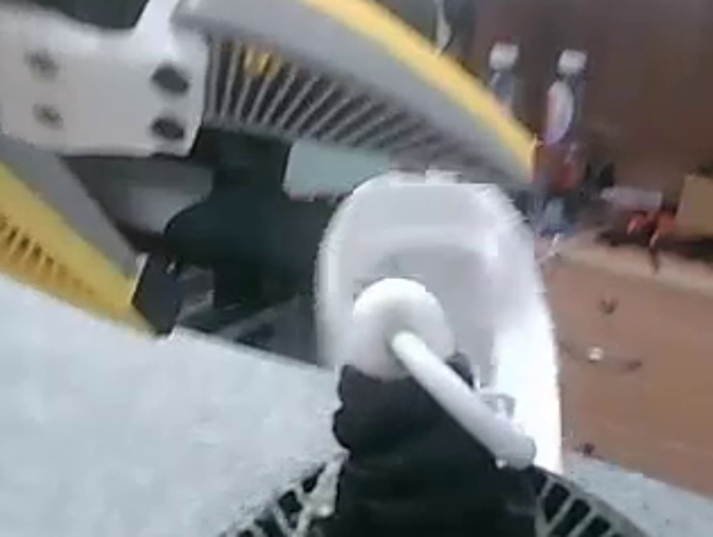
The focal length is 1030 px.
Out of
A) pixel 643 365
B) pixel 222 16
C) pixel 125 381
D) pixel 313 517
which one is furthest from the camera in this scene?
pixel 643 365

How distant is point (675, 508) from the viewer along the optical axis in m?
0.492

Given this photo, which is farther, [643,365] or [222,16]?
[643,365]

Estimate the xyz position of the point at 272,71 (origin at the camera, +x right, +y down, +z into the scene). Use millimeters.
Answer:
(-14, -33, 176)

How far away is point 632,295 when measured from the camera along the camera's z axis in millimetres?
1245

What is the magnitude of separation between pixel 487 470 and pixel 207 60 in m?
0.087

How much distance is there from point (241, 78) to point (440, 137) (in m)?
0.036

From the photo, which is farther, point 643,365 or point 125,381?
point 643,365

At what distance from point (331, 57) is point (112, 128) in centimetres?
4.3

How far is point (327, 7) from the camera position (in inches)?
6.79

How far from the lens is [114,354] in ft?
2.064

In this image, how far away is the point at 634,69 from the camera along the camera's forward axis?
1.355 m

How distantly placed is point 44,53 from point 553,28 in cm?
128.5

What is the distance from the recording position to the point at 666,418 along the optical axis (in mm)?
1260

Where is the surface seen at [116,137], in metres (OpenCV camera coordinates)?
(-0.042, -0.023, 0.191)

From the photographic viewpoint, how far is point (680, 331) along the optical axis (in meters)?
1.221

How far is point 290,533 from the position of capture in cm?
11.7

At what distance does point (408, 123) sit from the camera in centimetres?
18.3

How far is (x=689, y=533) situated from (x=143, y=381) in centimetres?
31.2

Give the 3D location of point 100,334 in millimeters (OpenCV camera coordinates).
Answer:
(-156, 41, 656)

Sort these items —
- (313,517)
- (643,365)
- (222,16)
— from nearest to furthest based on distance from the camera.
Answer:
(313,517) < (222,16) < (643,365)

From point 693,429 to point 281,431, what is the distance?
84.1cm
